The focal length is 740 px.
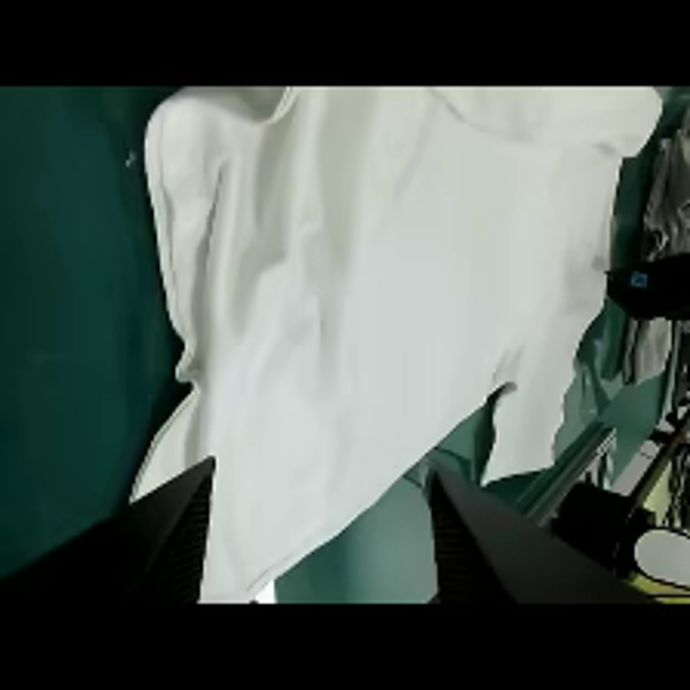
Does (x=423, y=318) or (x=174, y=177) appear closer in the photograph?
(x=174, y=177)

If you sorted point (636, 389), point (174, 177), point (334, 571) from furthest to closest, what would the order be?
point (636, 389)
point (334, 571)
point (174, 177)

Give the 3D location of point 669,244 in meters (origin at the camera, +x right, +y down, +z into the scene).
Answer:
(0.385, -0.124, 0.818)

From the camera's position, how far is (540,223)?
614mm

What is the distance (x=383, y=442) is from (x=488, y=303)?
0.151 m

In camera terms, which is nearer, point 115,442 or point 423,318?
point 115,442

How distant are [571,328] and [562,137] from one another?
0.646 ft

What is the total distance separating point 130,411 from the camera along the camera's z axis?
33.8cm

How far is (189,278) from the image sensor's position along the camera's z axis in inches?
13.41

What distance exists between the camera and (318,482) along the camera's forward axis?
1.484 ft

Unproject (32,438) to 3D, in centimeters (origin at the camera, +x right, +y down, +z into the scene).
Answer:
(-11.9, 3.4, 30.3)

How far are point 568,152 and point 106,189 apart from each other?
448 mm

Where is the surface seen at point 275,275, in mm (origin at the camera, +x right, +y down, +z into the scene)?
(-23, -41, 372)

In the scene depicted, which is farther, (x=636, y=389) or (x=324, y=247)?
(x=636, y=389)

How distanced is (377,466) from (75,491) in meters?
0.231

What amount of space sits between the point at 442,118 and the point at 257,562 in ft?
0.966

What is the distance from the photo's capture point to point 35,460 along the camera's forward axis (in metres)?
0.307

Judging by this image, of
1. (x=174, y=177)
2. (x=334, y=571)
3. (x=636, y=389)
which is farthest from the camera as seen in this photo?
(x=636, y=389)

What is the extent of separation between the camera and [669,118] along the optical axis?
0.801 meters

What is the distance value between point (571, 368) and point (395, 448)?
0.995 ft

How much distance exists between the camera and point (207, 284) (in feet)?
1.132

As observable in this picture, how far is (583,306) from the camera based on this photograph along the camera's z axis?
0.726m

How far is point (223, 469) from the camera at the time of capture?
38.4 centimetres
